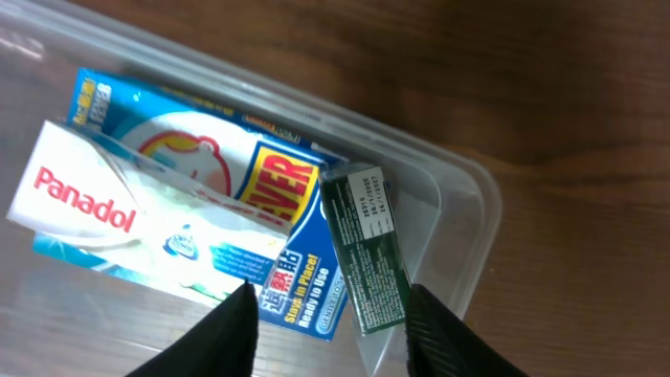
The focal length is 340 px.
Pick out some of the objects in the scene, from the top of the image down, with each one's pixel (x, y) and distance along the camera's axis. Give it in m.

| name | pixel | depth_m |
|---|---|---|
| dark green box | [355, 198] | 0.139 |
| clear plastic container | [57, 317] | 0.217 |

